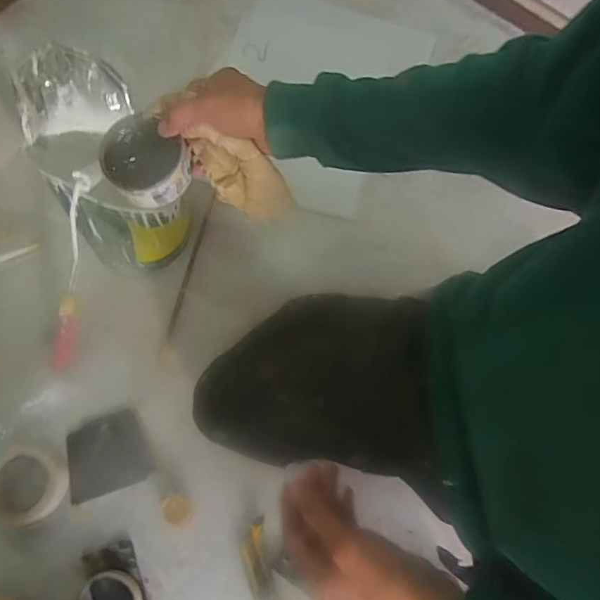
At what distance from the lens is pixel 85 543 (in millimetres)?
721

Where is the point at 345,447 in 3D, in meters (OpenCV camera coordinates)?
(0.048, 0.163, 0.583)

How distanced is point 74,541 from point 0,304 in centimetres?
36.6

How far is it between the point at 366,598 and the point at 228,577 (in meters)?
0.416

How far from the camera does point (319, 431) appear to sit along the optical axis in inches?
23.07

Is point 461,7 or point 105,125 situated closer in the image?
point 105,125

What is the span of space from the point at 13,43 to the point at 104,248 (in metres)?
0.430

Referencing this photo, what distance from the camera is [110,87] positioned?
1.969ft

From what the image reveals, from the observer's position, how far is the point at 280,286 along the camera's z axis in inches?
33.53

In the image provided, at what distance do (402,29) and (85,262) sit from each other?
66.6cm

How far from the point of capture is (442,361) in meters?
0.481

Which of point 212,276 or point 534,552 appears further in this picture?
point 212,276

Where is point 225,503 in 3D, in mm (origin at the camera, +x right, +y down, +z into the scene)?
(-108, 292, 745)

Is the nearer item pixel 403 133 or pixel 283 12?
pixel 403 133

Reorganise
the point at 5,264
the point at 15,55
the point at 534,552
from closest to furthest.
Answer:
the point at 534,552
the point at 5,264
the point at 15,55

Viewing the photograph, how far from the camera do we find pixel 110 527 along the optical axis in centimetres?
72.8

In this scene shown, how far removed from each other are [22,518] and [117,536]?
0.422ft

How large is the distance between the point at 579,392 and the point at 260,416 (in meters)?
0.396

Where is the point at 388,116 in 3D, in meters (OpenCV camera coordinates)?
(0.071, -0.150, 0.444)

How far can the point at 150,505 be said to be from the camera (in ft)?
2.431

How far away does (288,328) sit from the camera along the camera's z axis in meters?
0.611

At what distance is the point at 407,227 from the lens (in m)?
0.852

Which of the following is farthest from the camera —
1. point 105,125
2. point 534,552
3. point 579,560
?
point 105,125
